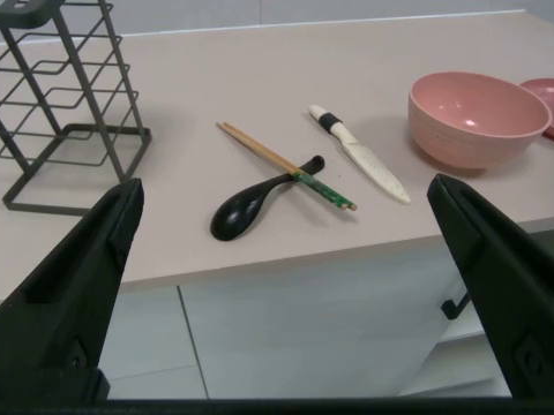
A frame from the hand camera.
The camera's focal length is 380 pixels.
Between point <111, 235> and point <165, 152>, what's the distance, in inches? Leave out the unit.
15.2
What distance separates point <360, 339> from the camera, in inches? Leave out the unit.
21.9
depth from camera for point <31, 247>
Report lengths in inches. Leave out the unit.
13.9
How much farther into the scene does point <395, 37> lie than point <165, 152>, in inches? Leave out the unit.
11.9
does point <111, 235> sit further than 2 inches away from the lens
yes
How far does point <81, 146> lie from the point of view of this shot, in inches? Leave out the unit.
18.5
